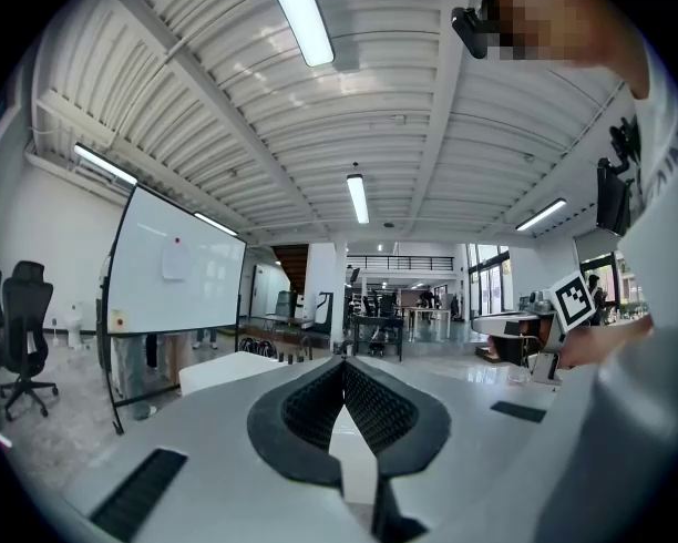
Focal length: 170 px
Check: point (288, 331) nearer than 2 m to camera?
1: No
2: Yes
1
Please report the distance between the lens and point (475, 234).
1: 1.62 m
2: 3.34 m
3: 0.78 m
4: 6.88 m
2
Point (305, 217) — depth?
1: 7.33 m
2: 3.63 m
2
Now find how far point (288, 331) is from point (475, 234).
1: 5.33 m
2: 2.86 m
1
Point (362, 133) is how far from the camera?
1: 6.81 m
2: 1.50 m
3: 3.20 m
2
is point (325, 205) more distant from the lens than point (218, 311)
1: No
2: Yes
2
